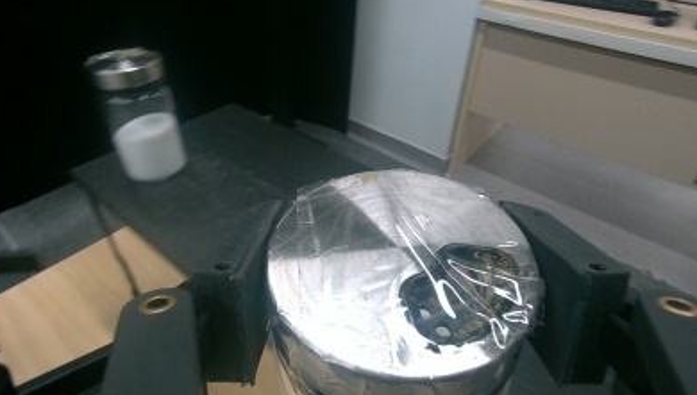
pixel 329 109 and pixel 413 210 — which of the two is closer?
pixel 413 210

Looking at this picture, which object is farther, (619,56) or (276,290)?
(619,56)

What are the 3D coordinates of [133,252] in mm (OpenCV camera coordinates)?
(-375, 97, 681)

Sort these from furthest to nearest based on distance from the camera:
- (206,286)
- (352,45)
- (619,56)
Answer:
(352,45) > (619,56) > (206,286)

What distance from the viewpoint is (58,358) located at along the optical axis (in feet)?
1.744

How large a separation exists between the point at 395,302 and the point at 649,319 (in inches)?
1.57

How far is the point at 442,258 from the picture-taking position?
77 mm

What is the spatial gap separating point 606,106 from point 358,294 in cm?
166.9

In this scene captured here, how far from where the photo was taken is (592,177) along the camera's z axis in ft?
6.639

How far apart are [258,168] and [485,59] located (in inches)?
58.99

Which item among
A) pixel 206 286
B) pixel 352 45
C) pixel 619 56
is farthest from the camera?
pixel 352 45

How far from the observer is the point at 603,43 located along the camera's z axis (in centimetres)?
131.9

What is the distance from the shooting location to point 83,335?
1.840 ft

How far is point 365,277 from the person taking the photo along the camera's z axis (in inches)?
2.93

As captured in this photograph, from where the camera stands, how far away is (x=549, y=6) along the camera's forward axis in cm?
148.0

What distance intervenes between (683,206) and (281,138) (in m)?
2.175

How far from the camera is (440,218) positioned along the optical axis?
0.278ft

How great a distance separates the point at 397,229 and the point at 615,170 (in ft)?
8.115

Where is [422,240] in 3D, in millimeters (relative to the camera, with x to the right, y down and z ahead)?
(15, 9, 80)

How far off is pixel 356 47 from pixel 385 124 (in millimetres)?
430

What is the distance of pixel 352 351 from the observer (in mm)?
64

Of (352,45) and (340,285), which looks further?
(352,45)

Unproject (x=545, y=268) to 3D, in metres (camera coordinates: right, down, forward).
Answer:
(0.041, 0.015, 0.079)
